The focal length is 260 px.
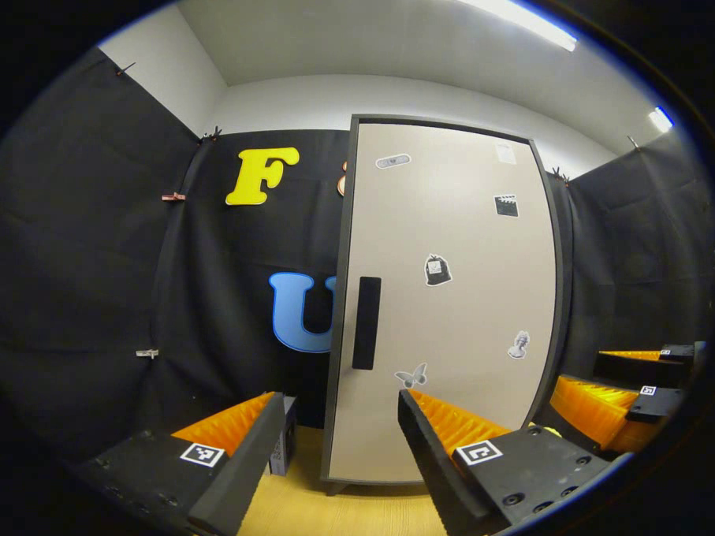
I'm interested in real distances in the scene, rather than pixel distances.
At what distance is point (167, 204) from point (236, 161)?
1.198 ft

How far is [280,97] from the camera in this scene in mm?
1075

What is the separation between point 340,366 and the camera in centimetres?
36.3

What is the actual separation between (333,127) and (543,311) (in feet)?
3.862

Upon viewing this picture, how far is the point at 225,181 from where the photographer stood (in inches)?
35.38

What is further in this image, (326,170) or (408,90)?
(408,90)

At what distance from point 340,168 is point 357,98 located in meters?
0.630

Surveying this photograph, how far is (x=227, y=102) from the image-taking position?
1053 millimetres

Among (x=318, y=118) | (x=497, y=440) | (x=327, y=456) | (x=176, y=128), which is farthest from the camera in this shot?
(x=318, y=118)

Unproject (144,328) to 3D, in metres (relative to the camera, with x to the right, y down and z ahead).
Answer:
(-0.821, 0.262, 0.693)

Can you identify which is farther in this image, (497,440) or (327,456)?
(327,456)

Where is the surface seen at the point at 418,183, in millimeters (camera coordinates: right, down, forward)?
(102, -157, 383)

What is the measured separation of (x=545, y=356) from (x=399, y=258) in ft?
1.074

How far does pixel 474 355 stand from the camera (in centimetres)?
33.6

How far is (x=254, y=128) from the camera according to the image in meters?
1.010

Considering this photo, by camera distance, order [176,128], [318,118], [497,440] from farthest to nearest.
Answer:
1. [318,118]
2. [176,128]
3. [497,440]

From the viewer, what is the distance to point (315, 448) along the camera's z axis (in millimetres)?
610

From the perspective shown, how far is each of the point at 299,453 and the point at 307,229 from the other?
87.6cm

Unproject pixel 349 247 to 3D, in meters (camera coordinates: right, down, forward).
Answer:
(-0.012, -0.035, 0.387)

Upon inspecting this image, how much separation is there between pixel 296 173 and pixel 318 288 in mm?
530

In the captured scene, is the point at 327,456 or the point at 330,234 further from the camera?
the point at 330,234

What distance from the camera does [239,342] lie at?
2.630 ft

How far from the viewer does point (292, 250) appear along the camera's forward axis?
0.871 meters
